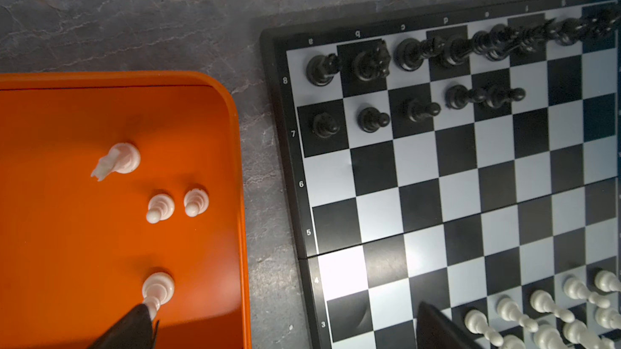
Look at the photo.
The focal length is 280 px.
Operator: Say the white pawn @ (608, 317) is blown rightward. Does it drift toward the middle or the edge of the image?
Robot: the edge
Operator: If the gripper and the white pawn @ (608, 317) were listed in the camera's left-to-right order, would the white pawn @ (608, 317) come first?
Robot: no
